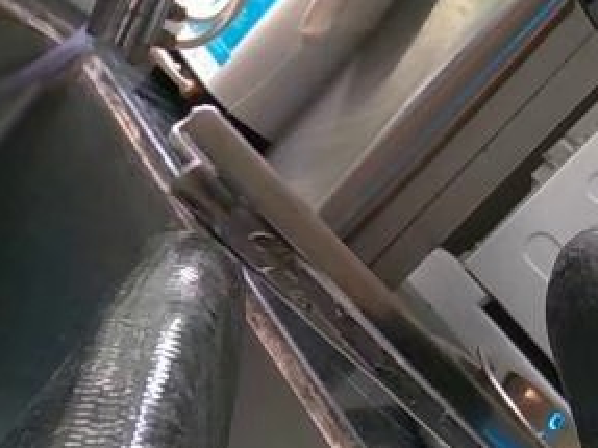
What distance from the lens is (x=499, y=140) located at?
52.3 centimetres

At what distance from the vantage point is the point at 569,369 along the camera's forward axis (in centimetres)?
9.2

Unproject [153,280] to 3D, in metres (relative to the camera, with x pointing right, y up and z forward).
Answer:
(-0.014, -0.006, 0.082)

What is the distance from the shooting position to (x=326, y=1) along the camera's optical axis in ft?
1.712

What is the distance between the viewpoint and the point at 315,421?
0.362 meters

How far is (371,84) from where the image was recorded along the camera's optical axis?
0.524 meters

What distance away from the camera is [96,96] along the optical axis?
51.1 cm

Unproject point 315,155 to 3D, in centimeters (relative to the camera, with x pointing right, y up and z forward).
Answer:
(1.1, 4.4, 52.7)

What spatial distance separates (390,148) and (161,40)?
161 millimetres

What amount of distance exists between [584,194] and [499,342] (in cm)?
15.6

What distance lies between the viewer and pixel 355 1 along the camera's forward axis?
0.528 meters

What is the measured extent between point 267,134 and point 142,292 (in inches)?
19.16

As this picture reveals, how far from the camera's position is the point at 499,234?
2.510ft

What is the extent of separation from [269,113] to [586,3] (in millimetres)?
228

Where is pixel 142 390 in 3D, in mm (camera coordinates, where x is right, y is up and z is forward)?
(-12, -13, 66)

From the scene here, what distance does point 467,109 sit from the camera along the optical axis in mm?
510
